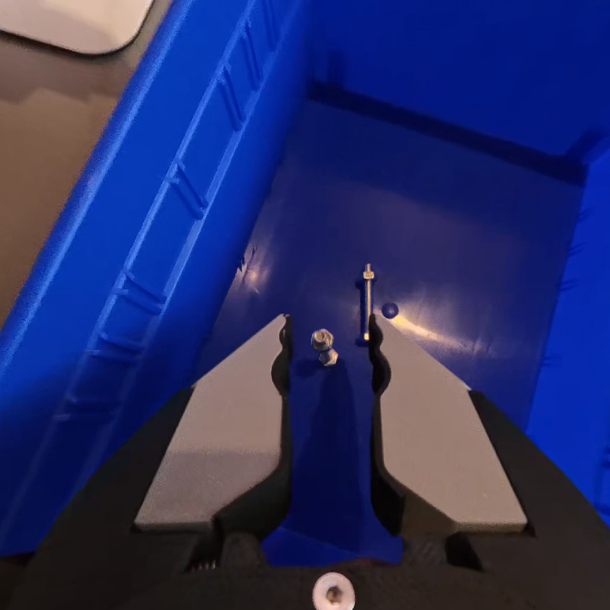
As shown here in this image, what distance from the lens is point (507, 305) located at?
201mm

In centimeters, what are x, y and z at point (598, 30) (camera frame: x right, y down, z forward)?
(13.5, -12.2, 17.0)

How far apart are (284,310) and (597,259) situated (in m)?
0.172

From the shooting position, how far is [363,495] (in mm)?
176

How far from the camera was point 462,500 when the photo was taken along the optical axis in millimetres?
60

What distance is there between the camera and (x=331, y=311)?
20.7 centimetres

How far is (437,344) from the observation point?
0.197 metres

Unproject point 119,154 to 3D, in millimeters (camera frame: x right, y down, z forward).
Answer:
(-56, -44, 123)

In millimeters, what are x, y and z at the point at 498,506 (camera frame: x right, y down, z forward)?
(36, 38, 58)

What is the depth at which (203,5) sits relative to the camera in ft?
0.467

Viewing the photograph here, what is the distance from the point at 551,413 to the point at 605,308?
0.188 feet

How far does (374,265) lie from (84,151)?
193mm

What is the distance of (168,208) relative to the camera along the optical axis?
14.9 centimetres

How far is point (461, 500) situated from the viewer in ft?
0.196

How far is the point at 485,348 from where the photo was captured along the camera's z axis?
0.195 m
